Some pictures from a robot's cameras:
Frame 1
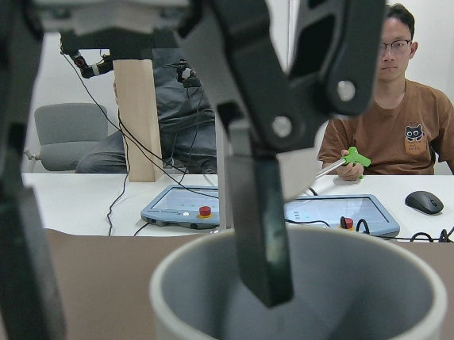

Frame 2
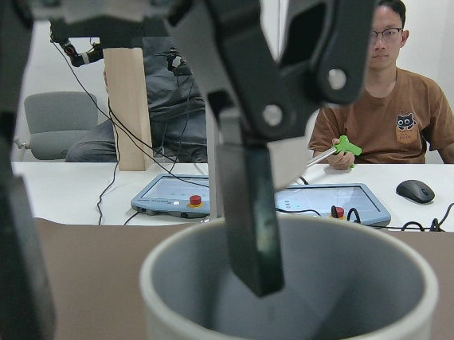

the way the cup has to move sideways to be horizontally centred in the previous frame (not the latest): left.
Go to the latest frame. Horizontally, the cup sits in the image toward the right.
